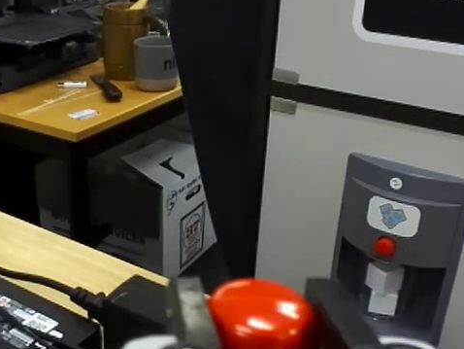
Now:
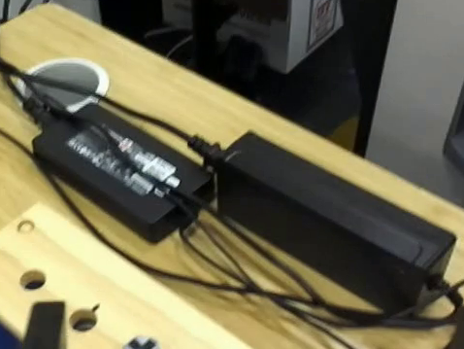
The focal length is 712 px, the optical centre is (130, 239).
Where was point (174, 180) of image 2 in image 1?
[57, 333]
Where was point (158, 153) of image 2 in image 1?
[39, 309]
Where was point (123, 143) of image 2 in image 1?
[1, 299]
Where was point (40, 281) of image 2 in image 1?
out of view
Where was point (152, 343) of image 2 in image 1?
out of view
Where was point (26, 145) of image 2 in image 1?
out of view
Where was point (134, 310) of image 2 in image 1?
out of view
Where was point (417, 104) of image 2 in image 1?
[295, 273]
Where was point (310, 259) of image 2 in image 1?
out of view
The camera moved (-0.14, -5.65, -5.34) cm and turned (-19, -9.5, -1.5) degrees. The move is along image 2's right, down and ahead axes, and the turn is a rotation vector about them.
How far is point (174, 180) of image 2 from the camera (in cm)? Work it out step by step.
Same point in image 1: (57, 333)
Lens distortion: small
Without the rotation = (57, 333) rotated by (19, 9.5, 1.5) degrees = (177, 94)
Disparity in y = 94 - 180 = -86 px
Pixels from centre = 94 - 239 = -145 px
Depth = (focal length * move down - pixels from centre * move ahead) / disparity = (712 * (-5.65) - (-145) * (-5.34)) / (-86) = (-4022.8 - 774.3) / (-86) = -4797.1 / (-86) = 55.8 cm
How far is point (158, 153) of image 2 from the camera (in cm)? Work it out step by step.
Same point in image 1: (39, 309)
Lens distortion: small
Without the rotation = (39, 309) rotated by (19, 9.5, 1.5) degrees = (159, 69)
Disparity in y = 69 - 153 = -84 px
Pixels from centre = 69 - 239 = -170 px
Depth = (focal length * move down - pixels from centre * move ahead) / disparity = (712 * (-5.65) - (-170) * (-5.34)) / (-84) = (-4022.8 - 907.8) / (-84) = -4930.6 / (-84) = 58.7 cm
